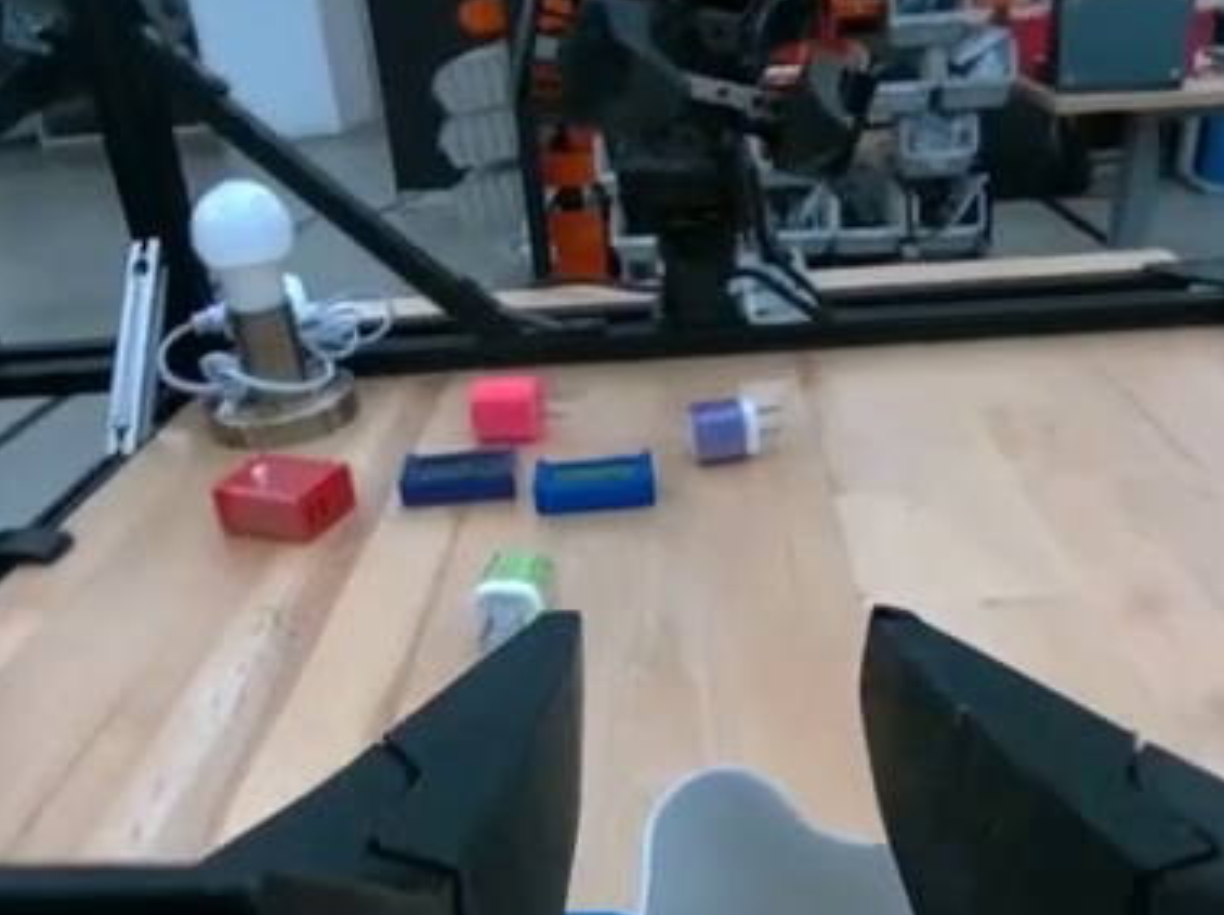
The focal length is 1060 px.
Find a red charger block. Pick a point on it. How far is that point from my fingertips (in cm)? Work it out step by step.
Where the fingertips would meet: at (721, 654), depth ≈ 10.9 cm
Red charger block: at (284, 498), depth ≈ 52.4 cm
Ahead = object depth − fingertip depth = 52.4 − 10.9 = 41.5 cm
Right of the fingertips ≈ -17.7 cm
Down from the fingertips ≈ -0.7 cm
Total distance = √(ahead² + right² + down²) = √(41.5² + (-17.7)² + (-0.7)²) = 45.1 cm
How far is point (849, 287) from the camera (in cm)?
78.1
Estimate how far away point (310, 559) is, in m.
0.516
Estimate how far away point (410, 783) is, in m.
0.068
